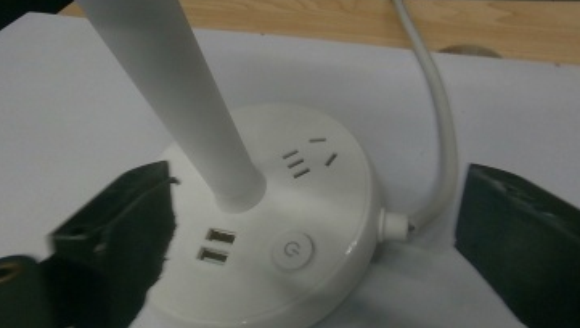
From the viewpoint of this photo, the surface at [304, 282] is 125 mm away.
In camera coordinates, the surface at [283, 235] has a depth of 137 mm.
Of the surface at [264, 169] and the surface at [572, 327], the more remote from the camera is the surface at [264, 169].
